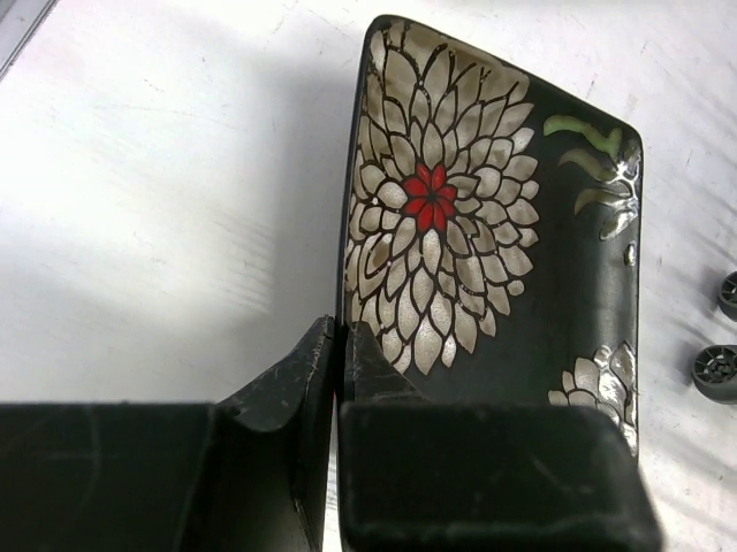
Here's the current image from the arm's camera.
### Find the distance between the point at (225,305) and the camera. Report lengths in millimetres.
approximately 187 millimetres

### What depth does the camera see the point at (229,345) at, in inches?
approximately 7.4 inches

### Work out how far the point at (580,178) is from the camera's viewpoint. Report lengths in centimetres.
approximately 21.8 centimetres

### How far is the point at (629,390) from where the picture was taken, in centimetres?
approximately 22.3 centimetres

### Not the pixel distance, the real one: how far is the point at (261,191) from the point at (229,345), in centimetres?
approximately 6.6 centimetres

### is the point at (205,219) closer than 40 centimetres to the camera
yes

